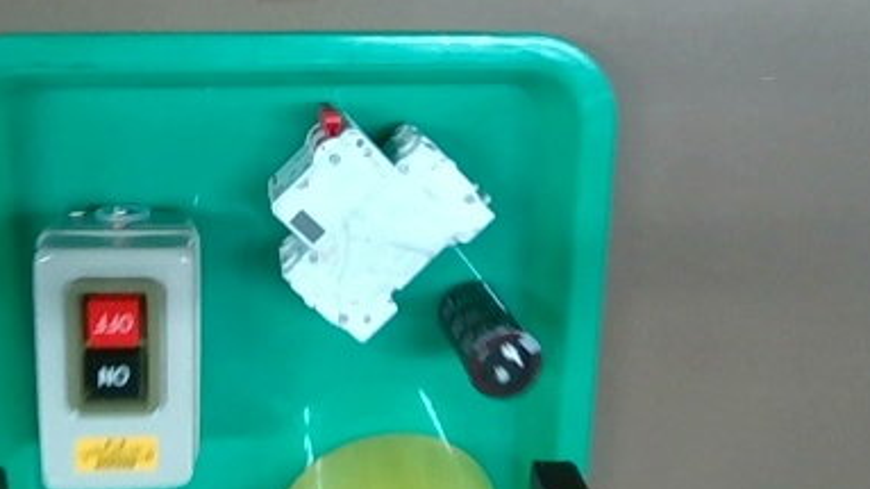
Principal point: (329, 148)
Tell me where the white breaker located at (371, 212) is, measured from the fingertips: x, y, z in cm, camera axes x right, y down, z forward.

(2.6, -3.8, 17.2)

